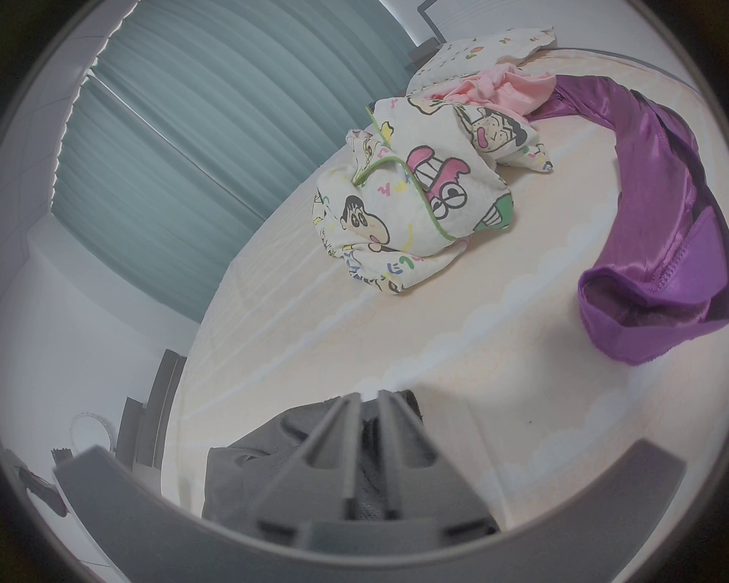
- Checking: how far is the point at 457,434 from my camera right now? A rough figure will do. Reply in plain English.
- Looking through the camera, the point at 457,434 is about 8 centimeters away.
- Checking: how far is the point at 224,332 from my camera right now? A rough figure will do. Reply in plain English.
- Looking through the camera, the point at 224,332 is about 42 centimeters away.
- Checking: how far is the point at 235,315 from my camera right now? A rough figure will do. Reply in plain English.
- Looking through the camera, the point at 235,315 is about 42 centimeters away.
- Checking: how far is the point at 216,360 from my camera right now? A rough figure will do. Reply in plain English.
- Looking through the camera, the point at 216,360 is about 36 centimeters away.
- Checking: how far is the point at 213,383 from my camera right now? A rough figure will do. Reply in plain English.
- Looking through the camera, the point at 213,383 is about 31 centimeters away.
- Checking: how far is the point at 437,294 from my camera right now? A rough figure will do. Reply in plain English.
- Looking through the camera, the point at 437,294 is about 13 centimeters away.
- How much is the distance from the point at 526,248 to the point at 235,315? A rough figure will do. Reply in plain English.
- The direct distance between the point at 526,248 and the point at 235,315 works out to 53 centimeters.
- For the log: distance between the point at 224,332 and the point at 216,360? A rough figure will do. Reply in plain English.
- In the real scene, the point at 224,332 and the point at 216,360 are separated by 8 centimeters, point to point.
